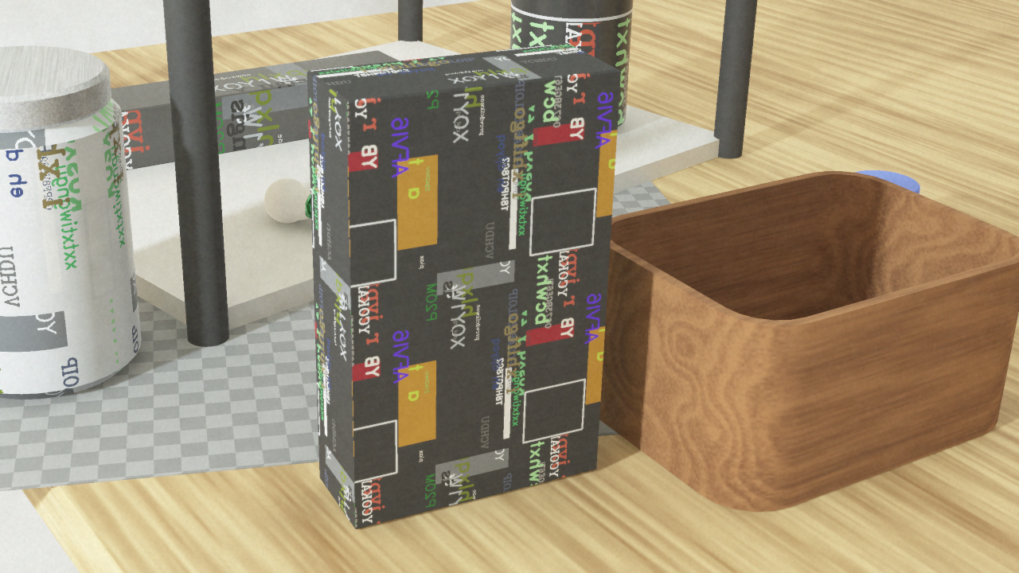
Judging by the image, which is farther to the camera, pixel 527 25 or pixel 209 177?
pixel 527 25

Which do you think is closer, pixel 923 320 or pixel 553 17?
pixel 923 320

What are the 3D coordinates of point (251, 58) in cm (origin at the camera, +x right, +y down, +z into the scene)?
(-19.9, -17.6, 111.4)

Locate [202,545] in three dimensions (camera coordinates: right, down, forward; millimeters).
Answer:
(-112, 95, 529)

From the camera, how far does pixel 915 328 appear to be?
564 mm

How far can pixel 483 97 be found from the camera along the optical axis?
0.492 metres

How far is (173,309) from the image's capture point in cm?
69.8

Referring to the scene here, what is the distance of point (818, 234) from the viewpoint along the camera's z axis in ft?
2.250

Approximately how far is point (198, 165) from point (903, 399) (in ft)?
1.033

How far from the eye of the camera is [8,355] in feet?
1.991

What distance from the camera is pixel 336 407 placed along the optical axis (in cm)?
53.6

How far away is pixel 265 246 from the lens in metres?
0.751

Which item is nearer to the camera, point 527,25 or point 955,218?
point 955,218

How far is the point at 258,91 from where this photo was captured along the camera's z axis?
87.6 cm

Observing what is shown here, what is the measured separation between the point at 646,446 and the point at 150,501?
19.8cm

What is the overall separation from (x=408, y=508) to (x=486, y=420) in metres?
0.045

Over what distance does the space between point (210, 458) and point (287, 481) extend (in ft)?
0.119
